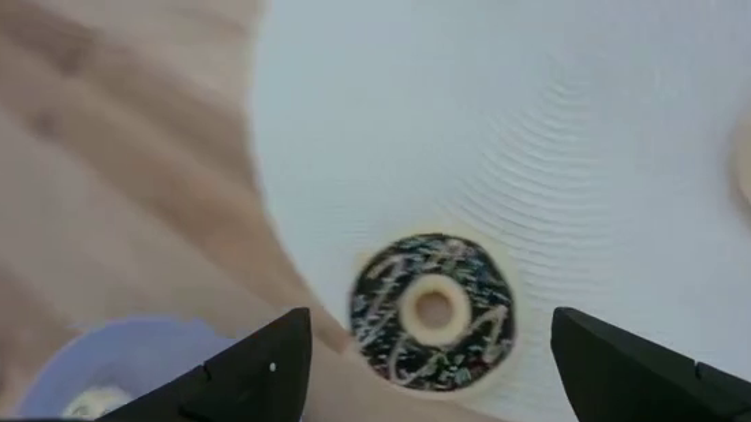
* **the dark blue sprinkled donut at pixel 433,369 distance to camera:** 19.4 centimetres
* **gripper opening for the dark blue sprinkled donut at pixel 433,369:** 7.3 centimetres
